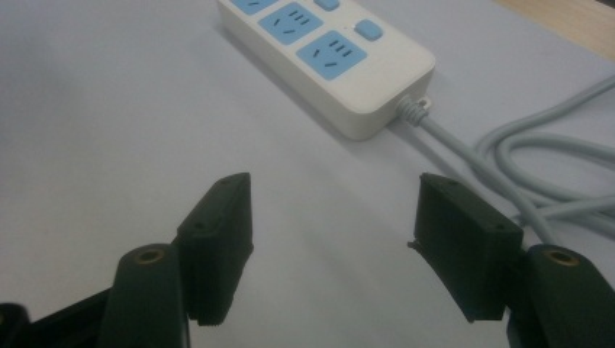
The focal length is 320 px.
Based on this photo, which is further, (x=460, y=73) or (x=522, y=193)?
(x=460, y=73)

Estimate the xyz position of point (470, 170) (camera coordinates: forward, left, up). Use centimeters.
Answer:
(19.8, -10.3, 0.2)

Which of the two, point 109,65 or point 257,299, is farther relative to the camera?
point 109,65

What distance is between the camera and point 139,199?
19.6cm

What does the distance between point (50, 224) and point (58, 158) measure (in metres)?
0.047

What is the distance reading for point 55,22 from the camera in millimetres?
272

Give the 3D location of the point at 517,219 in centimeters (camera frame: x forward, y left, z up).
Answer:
(18.0, -12.1, -2.6)

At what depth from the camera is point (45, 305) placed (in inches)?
6.68

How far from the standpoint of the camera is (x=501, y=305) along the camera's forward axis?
7.2 cm

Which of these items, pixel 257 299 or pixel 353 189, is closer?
pixel 257 299

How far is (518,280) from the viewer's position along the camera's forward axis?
0.067 meters

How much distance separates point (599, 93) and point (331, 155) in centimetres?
18.8

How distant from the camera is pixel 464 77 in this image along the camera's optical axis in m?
0.231

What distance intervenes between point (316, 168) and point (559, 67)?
7.83 inches

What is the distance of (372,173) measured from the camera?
19.9 cm

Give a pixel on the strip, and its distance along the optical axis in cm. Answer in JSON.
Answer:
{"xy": [327, 58], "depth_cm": 20.0}

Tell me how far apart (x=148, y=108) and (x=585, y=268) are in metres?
0.246

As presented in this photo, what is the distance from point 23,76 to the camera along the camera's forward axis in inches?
9.66
